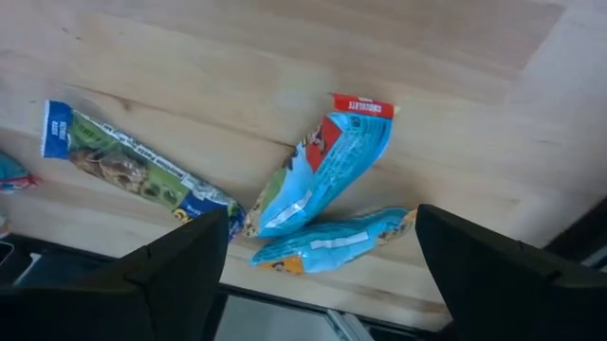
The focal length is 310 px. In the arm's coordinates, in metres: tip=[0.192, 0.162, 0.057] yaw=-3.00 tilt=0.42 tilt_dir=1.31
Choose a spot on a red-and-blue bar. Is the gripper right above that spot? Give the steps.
Red-and-blue bar: pixel (326, 170)
Where the gripper would land: (342, 146)
Offset right in the picture ≈ -0.006 m
Offset up in the picture ≈ -0.013 m
Picture right, in the arm's axes = (cos(yaw), sin(yaw)) = (cos(-3.00), sin(-3.00)) = (-0.990, -0.141)
Picture up, in the arm's axes = (-sin(yaw), cos(yaw)) = (0.141, -0.990)
Move = offset right · picture right + offset up · picture up = -0.006 · (-0.990, -0.141) + (-0.013) · (0.141, -0.990) = (0.004, 0.014) m
Target = tip + move = (0.192, 0.162) + (0.004, 0.014) = (0.196, 0.176) m
Length of the move = √(0.004² + 0.014²) = 0.015 m
Lined up (within 0.02 m)? 0.015 < 0.02, so yes
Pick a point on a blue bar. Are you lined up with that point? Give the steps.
Blue bar: pixel (331, 241)
Where the gripper would land: (342, 146)
Offset right in the picture ≈ 0.000 m
Offset up in the picture ≈ -0.071 m
Picture right, in the arm's axes = (cos(yaw), sin(yaw)) = (cos(-3.00), sin(-3.00)) = (-0.990, -0.141)
Picture up, in the arm's axes = (-sin(yaw), cos(yaw)) = (0.141, -0.990)
Move = offset right · picture right + offset up · picture up = 0.000 · (-0.990, -0.141) + (-0.071) · (0.141, -0.990) = (-0.010, 0.070) m
Target = tip + move = (0.192, 0.162) + (-0.010, 0.070) = (0.182, 0.232) m
Length of the move = √((-0.010)² + 0.070²) = 0.071 m
Lined up (within 0.02 m)? 0.071 ≥ 0.02, so no
